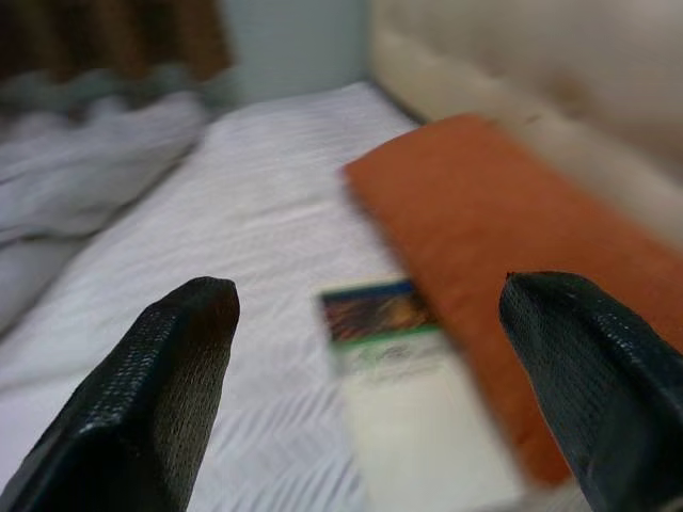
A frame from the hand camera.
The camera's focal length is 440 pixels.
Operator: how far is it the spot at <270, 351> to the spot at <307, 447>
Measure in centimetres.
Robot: Around 11.8 centimetres.
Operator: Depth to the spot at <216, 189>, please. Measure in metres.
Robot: 0.769 metres, roughly.
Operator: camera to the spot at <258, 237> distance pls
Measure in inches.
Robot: It's roughly 25.5 inches from the lens.
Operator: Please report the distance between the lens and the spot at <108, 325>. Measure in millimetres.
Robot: Roughly 519 millimetres from the viewpoint.
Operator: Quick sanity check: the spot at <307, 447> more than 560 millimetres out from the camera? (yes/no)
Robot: no
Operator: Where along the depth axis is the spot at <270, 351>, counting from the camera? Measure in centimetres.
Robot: That's 47.8 centimetres.
